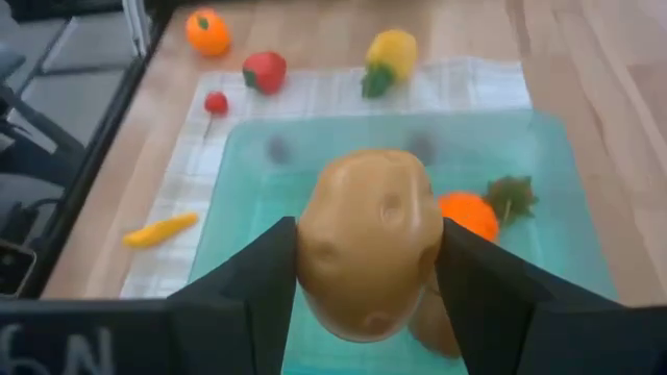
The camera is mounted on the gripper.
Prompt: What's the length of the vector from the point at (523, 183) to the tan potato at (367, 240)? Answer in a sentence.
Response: The actual distance between the point at (523, 183) and the tan potato at (367, 240) is close to 20.9 cm.

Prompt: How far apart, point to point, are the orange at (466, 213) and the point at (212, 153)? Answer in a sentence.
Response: A string stretched from the orange at (466, 213) to the point at (212, 153) would measure 25.9 cm.

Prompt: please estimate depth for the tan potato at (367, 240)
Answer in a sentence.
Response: The tan potato at (367, 240) has a depth from the camera of 8.9 cm.

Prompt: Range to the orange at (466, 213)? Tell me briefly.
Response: The orange at (466, 213) is at a depth of 24.5 cm.

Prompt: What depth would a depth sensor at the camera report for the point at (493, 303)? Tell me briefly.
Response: The camera depth at the point at (493, 303) is 6.9 cm.

